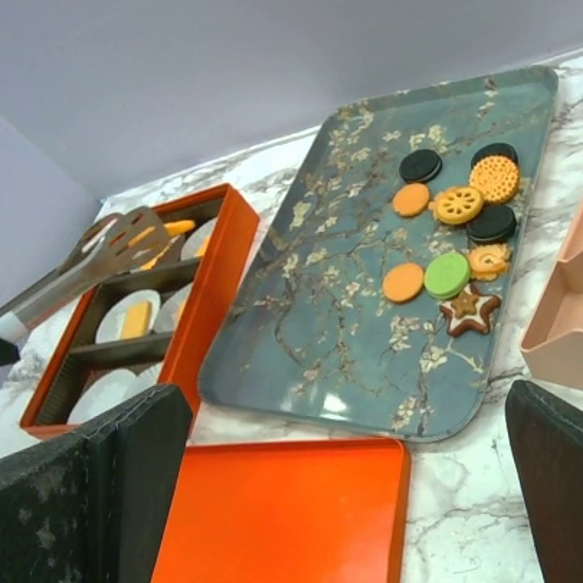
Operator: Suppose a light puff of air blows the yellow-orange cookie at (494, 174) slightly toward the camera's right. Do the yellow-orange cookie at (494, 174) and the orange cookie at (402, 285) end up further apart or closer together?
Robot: further apart
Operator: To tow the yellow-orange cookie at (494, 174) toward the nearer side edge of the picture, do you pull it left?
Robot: no
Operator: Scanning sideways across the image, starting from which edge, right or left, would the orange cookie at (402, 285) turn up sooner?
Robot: right
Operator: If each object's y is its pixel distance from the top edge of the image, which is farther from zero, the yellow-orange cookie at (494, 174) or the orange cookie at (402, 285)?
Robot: the orange cookie
